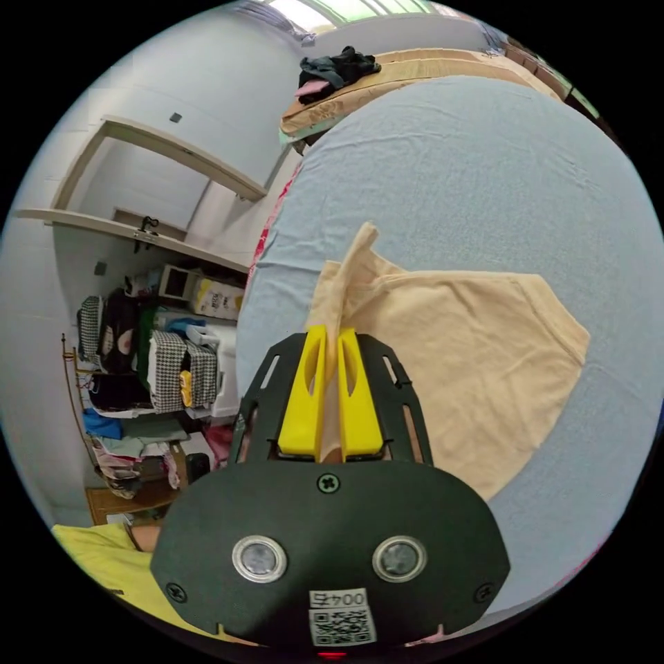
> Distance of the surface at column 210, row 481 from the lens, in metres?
about 0.042 metres
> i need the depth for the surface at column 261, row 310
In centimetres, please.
about 24.5 centimetres
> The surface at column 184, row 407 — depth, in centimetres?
about 102.1 centimetres
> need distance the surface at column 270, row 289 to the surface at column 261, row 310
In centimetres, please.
about 3.1 centimetres
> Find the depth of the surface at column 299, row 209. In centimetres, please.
about 22.7 centimetres
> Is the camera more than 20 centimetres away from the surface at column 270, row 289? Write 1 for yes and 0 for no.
1
